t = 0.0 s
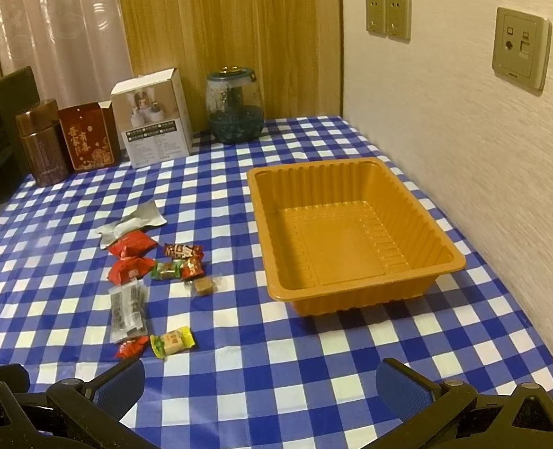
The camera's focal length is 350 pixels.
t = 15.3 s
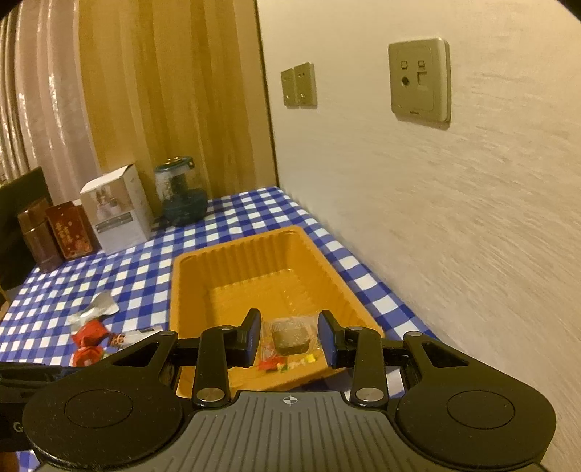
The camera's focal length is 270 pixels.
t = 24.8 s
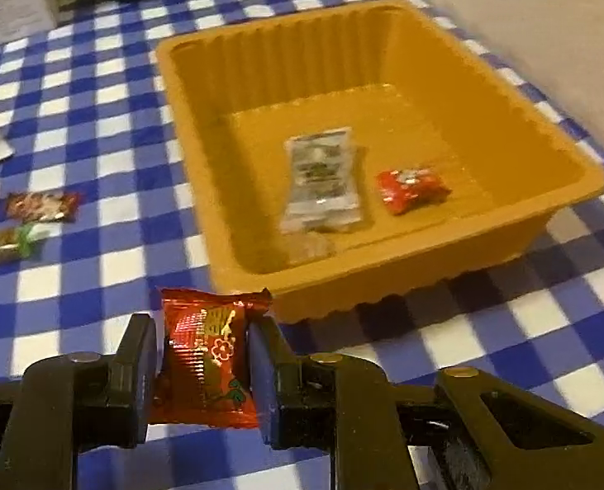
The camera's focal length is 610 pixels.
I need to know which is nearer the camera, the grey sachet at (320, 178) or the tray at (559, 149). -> The tray is in front.
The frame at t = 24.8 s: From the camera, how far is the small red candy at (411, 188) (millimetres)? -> About 383 millimeters from the camera.
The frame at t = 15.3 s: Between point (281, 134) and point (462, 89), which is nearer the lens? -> Looks like point (462, 89).
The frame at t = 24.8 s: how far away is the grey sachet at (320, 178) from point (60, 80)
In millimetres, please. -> About 316 millimeters apart.
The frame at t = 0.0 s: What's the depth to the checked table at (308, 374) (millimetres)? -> Depth: 316 millimeters.
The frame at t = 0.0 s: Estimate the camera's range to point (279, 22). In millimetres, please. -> Close to 743 millimeters.
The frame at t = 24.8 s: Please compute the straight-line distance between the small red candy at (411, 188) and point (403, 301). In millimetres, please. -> Somewhere around 81 millimeters.
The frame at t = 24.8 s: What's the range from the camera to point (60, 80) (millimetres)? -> 548 millimeters from the camera.
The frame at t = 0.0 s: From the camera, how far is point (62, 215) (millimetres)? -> 599 millimeters from the camera.
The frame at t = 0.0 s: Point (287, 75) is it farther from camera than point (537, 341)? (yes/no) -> yes
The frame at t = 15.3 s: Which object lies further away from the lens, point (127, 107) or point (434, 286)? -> Point (127, 107), it's more distant.
